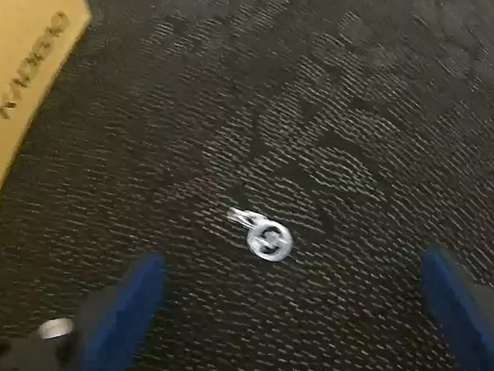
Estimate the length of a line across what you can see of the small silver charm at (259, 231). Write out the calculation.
Physical size ≈ 1.3 cm
Endpoints: (250, 250), (266, 217)
Size in pixels = √((266 - 250)² + (250 - 217)²) = 37 px
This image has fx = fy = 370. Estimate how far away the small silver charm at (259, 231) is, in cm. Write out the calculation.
Distance = focal length · physical size / size in pixels = 370 · 1.3 / 37 = 13.0 cm
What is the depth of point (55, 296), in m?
0.108
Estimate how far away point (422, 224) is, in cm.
12.5
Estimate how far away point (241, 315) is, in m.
0.108
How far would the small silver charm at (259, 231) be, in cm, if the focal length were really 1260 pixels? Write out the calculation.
Distance = focal length · physical size / size in pixels = 1260 · 1.3 / 37 = 44.3 cm
